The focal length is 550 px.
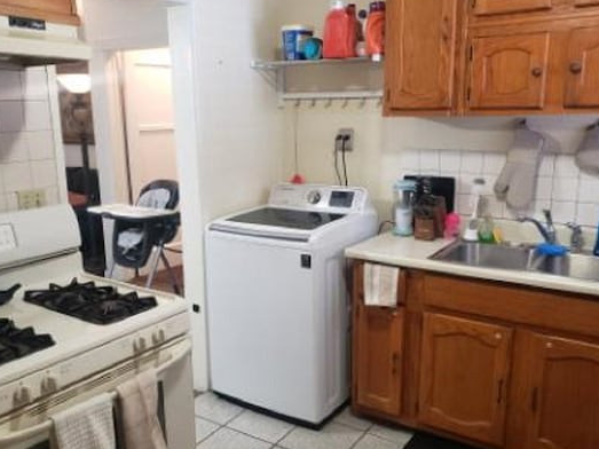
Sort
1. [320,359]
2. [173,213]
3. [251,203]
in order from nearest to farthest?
[320,359] < [251,203] < [173,213]

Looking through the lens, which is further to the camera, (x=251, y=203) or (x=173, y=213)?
(x=173, y=213)

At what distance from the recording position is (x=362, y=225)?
273 cm

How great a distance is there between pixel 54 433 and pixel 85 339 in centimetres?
25

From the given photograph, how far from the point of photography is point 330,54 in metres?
2.68

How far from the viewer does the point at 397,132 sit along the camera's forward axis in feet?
9.36

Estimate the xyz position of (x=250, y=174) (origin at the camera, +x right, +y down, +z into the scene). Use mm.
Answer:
(-267, -270, 2993)

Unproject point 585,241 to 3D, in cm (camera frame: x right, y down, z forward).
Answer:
(124, 7, 243)

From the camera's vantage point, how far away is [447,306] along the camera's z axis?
225 cm

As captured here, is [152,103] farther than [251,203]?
Yes

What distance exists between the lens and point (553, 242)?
8.00ft

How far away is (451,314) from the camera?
2.26m

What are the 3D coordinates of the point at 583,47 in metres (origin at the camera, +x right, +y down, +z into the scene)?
(1.04, -0.65, 2.06)

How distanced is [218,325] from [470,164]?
1454 mm

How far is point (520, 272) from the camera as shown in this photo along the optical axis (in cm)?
210

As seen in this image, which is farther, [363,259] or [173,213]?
[173,213]

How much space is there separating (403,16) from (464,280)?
45.2 inches

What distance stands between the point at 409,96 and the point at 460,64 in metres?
0.25

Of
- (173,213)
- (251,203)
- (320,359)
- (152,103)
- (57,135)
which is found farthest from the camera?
(152,103)

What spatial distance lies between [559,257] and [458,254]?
0.41 m

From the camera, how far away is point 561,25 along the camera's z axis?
2.09 meters

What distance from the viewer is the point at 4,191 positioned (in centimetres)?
193

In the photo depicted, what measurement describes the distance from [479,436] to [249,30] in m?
2.21
